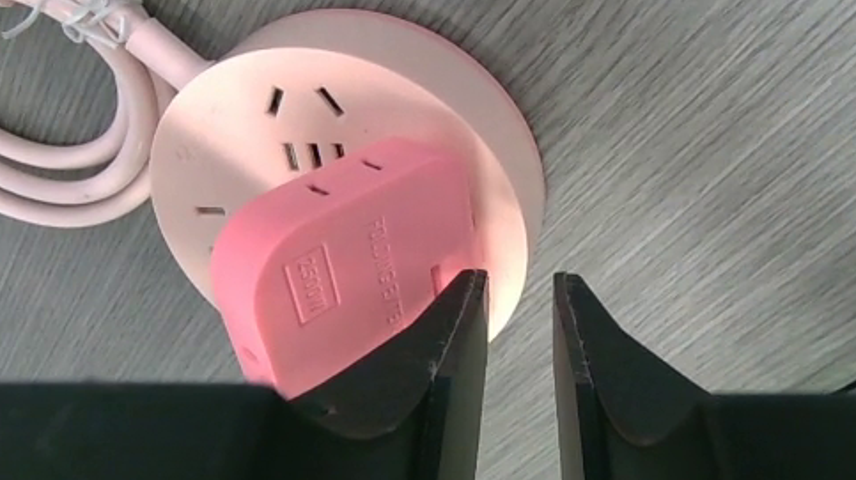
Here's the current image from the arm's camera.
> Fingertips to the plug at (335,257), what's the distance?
0.040 metres
